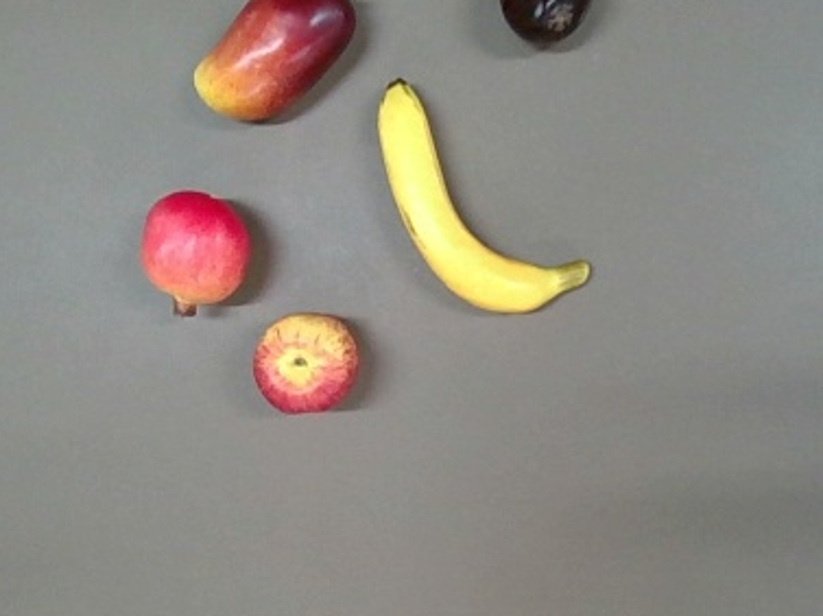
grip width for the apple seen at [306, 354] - 7.2 cm.
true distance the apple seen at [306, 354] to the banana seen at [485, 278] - 13.4 cm.
